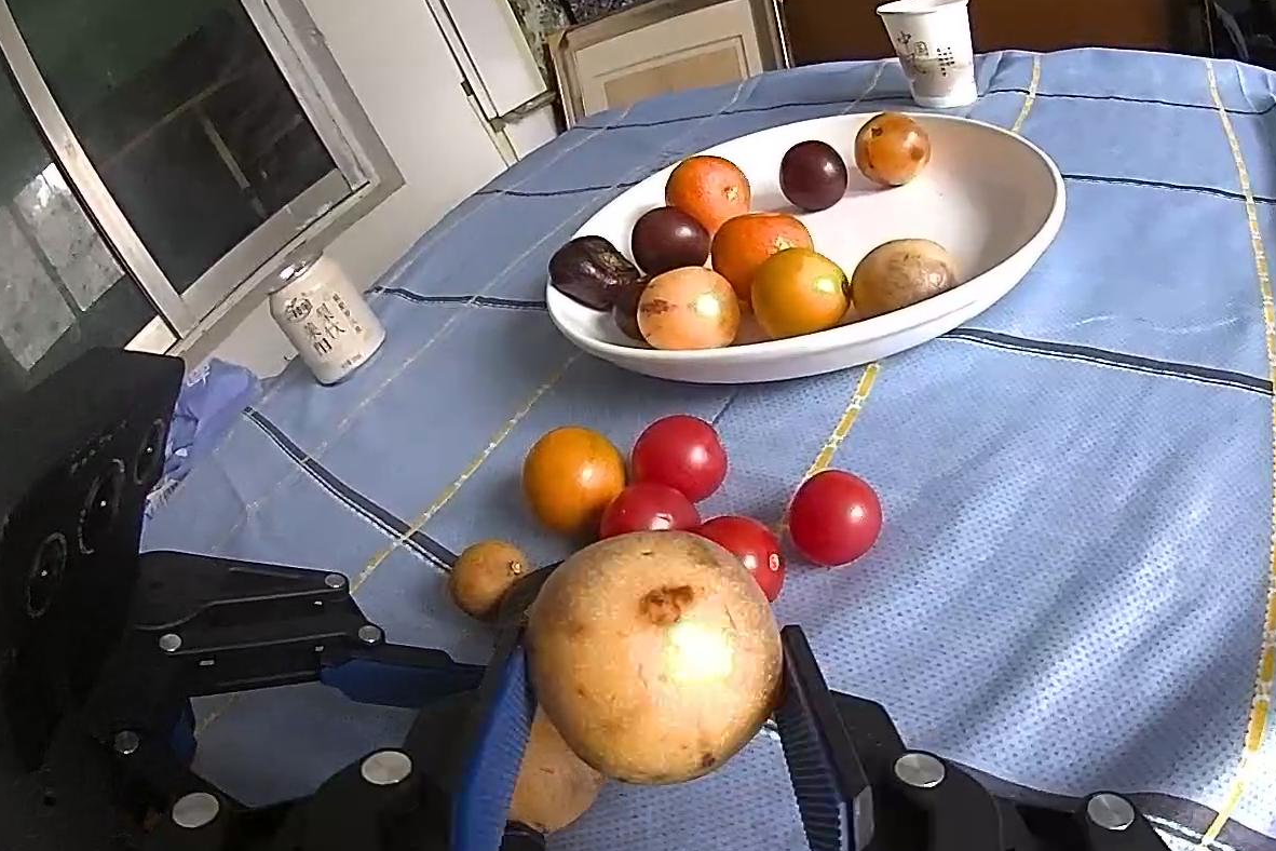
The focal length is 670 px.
On screen, is the brown round fruit located at x=654, y=662 positioned down or up compared with the white bowl located at x=990, y=194? Answer in JSON.
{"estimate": "down"}
Which is it for the orange located at x=750, y=238 to reach the brown round fruit located at x=654, y=662: farther from the camera, or closer to it? Answer in JSON.
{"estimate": "closer"}
which way does the white bowl located at x=990, y=194 need to move to get to the orange located at x=750, y=238? left or right? Answer in JSON.
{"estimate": "left"}
Toward which side of the frame must the brown round fruit located at x=654, y=662 be moved to get to the paper cup? Say left or right. Answer in JSON.
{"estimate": "right"}
From this view, does the brown round fruit located at x=654, y=662 appear wider than 2 cm? Answer in JSON.
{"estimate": true}
Relative to the brown round fruit located at x=654, y=662, is the white bowl located at x=990, y=194 closer to or farther from the camera? Answer in JSON.
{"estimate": "farther"}
If the robot picked up the paper cup and carried it to the brown round fruit located at x=654, y=662, would that object end up farther from the camera or closer to it than where it started? Answer in JSON.
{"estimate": "closer"}
